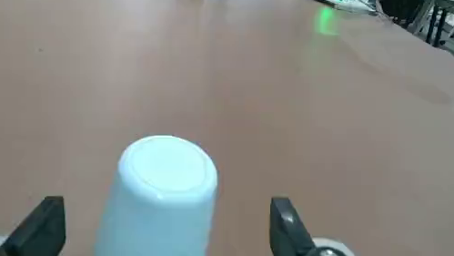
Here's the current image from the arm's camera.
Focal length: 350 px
The left/right gap between the gripper fingers and the blue cup at (158,215) measures 0.7 cm left.
The approach-axis offset between the TCP and the blue cup at (158,215) is 2.5 cm.
